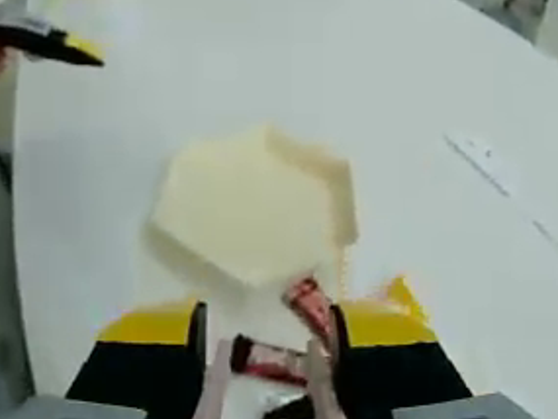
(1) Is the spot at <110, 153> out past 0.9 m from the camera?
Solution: No.
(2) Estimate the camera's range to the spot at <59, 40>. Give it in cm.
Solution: 35 cm.
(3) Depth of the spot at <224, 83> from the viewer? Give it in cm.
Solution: 61 cm.
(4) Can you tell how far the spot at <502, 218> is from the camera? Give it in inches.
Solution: 19 in.
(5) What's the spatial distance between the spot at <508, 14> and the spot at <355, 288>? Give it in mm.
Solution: 3042 mm.
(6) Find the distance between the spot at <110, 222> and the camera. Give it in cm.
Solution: 42 cm.
